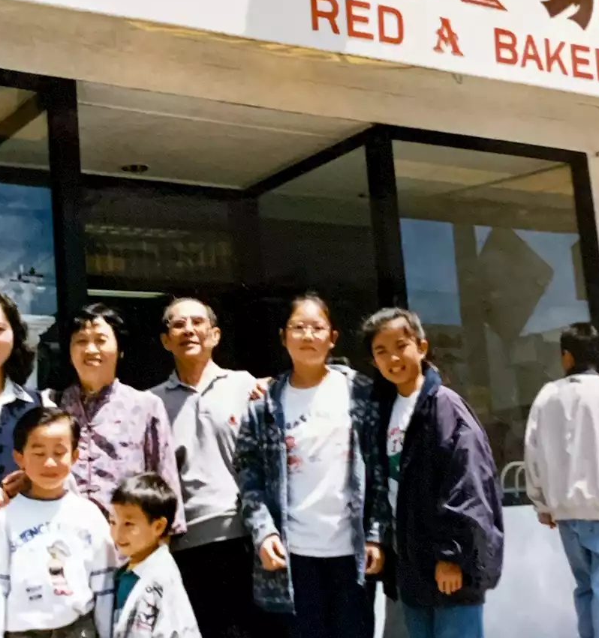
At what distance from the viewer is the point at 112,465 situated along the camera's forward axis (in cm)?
394

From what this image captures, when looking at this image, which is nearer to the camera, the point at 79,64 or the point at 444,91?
the point at 79,64

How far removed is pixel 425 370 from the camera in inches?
165

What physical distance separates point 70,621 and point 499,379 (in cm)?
441

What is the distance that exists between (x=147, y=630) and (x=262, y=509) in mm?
593

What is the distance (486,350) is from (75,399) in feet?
13.1

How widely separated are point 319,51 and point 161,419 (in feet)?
7.33

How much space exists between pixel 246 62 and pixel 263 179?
1374 millimetres

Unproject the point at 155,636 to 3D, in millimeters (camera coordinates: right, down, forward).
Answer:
(-483, 1068, 3635)

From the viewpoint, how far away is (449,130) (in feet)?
23.5

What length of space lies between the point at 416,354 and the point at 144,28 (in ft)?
7.61

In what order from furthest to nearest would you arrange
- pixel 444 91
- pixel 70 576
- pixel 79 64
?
1. pixel 444 91
2. pixel 79 64
3. pixel 70 576

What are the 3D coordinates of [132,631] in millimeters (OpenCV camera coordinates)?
(-561, 1050, 3632)

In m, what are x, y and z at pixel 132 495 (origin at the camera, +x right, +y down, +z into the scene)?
(-0.57, 0.61, 3.70)

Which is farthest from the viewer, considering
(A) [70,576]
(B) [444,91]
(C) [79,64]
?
(B) [444,91]

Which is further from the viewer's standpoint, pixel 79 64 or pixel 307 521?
pixel 79 64

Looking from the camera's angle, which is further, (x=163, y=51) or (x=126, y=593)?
(x=163, y=51)

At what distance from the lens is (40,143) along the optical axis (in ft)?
18.7

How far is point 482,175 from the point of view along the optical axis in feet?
24.6

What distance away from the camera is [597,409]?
6.00m

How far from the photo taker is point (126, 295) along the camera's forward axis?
7.15 m

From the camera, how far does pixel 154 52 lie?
6042mm

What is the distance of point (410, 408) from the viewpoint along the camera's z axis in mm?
4054
